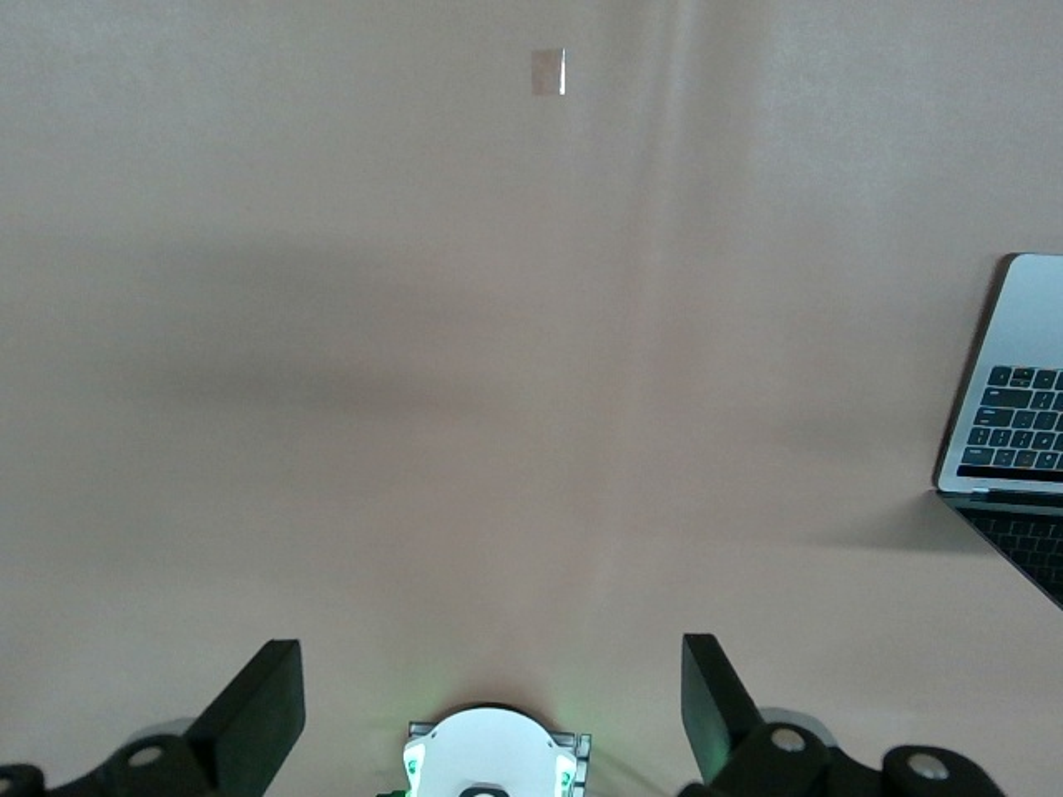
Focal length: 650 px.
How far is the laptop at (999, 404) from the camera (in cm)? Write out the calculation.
True size ≈ 22.3 cm
Edge pixels: (999, 268), (999, 548)
Apparent size = 548 − 268 = 280 px
Distance from the camera = focal length × true size / apparent size = 650 × 22.3 / 280 = 51.8 cm
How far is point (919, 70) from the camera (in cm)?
45.6
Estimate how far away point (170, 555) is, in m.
0.616
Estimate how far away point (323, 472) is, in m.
0.580
